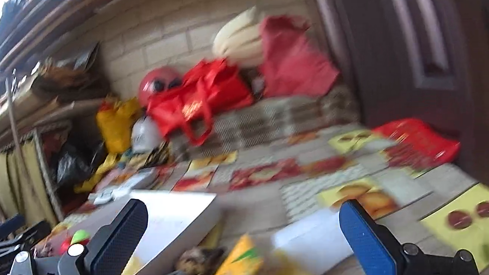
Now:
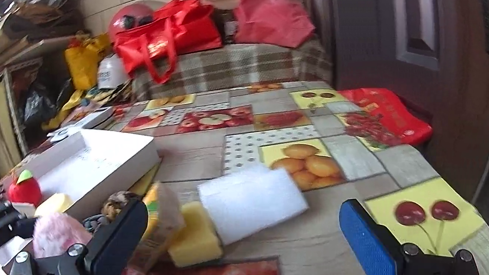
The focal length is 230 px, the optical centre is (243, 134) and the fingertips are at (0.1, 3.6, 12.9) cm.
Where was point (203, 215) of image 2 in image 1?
[288, 258]
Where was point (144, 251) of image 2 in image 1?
out of view
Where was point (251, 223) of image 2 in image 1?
[333, 257]
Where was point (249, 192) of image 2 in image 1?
[324, 232]
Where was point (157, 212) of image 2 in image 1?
[261, 257]
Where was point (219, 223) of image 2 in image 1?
[305, 262]
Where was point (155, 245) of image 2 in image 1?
out of view
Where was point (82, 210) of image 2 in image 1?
[155, 269]
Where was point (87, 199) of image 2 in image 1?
[160, 258]
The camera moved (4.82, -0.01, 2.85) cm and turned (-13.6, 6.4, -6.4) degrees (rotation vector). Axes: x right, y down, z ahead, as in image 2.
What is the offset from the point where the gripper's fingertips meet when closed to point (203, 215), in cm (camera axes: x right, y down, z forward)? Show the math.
Match in image 1: (288, 258)
Lens distortion: too large to triangulate
Depth by eye ≈ 20.0 cm
Right of the camera ≈ -3.7 cm
Down from the camera ≈ 7.5 cm
From the fingertips = (right, down, depth) − fingertips = (-3.7, 7.5, 20.0) − (0.1, 3.6, 12.9) = (-3.8, 3.9, 7.1) cm
Between the fingers? no
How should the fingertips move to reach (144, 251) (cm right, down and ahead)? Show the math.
Match in image 1: out of view, so can't triangulate
Depth by eye ≈ 15.2 cm
Right of the camera ≈ -7.8 cm
Down from the camera ≈ 9.3 cm
From the fingertips = (right, down, depth) − fingertips = (-7.8, 9.3, 15.2) − (0.1, 3.6, 12.9) = (-7.9, 5.7, 2.3) cm
Between the fingers? no
